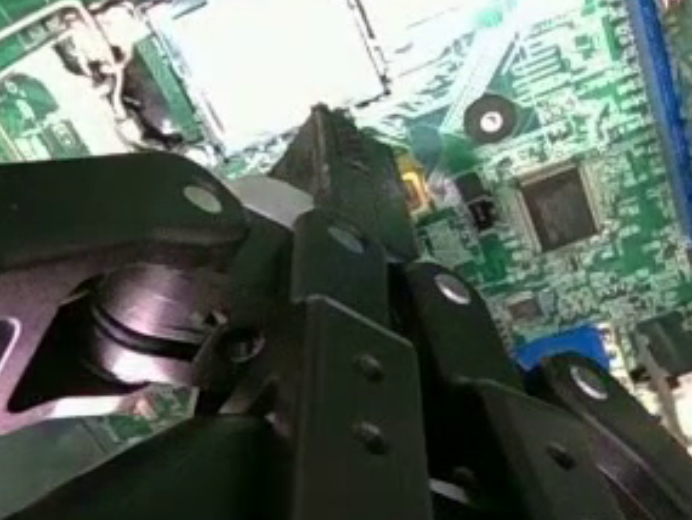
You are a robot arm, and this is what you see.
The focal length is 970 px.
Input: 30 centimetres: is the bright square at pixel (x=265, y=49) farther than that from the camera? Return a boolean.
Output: False
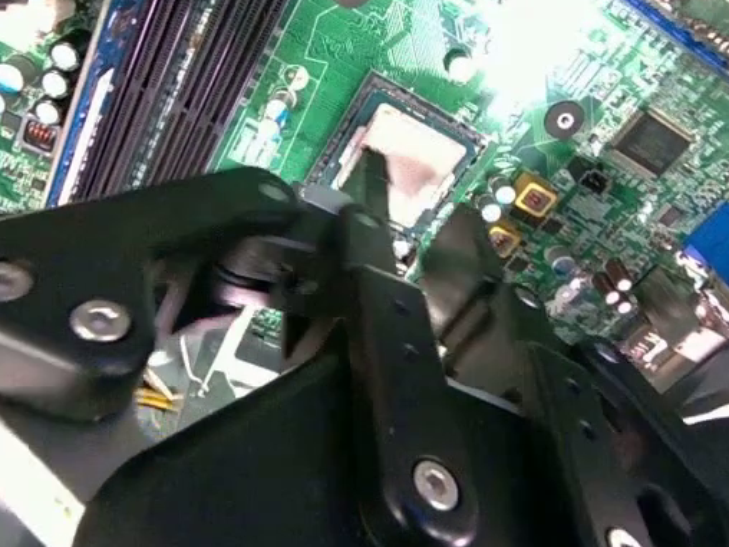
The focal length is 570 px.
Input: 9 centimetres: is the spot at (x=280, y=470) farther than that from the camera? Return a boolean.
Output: False
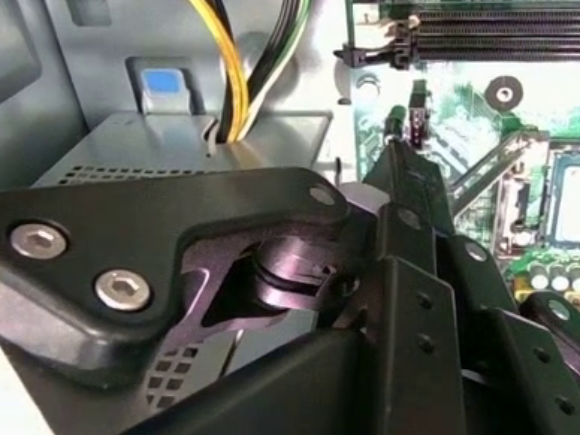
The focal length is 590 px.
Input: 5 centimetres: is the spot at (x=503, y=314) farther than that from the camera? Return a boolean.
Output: True
